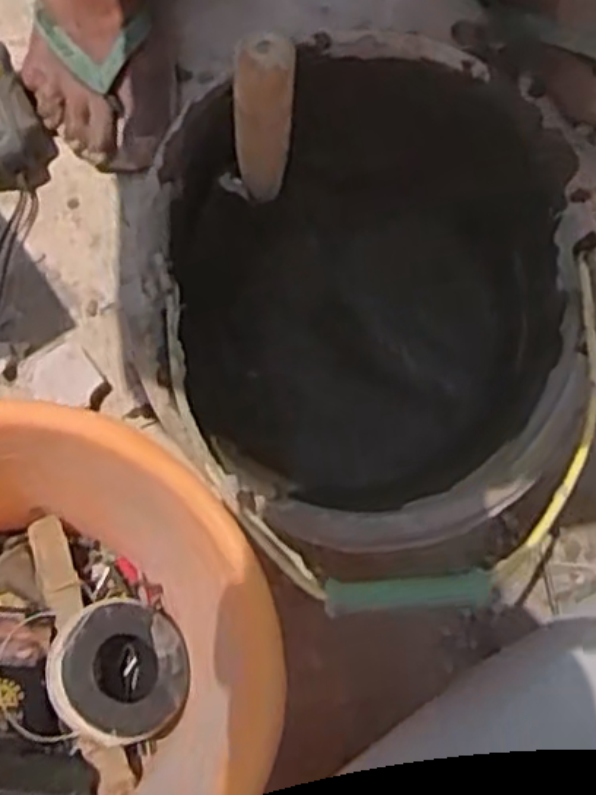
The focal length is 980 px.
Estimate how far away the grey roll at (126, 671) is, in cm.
65.8
